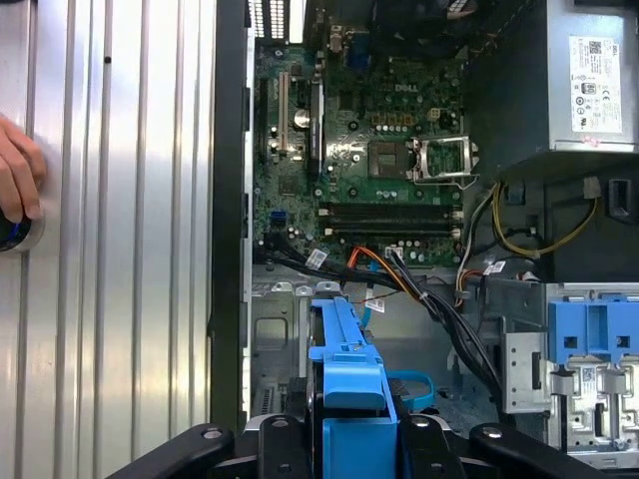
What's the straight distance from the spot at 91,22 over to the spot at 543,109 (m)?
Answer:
I get 0.478 meters.
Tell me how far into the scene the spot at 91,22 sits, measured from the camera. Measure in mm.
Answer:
Depth: 442 millimeters.
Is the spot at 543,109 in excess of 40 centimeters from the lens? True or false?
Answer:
false
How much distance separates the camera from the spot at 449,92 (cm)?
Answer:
The spot at 449,92 sits about 45.3 centimeters away.
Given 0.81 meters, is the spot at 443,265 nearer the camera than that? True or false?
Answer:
true
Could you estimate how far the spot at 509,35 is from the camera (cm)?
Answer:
About 36.6 centimeters.
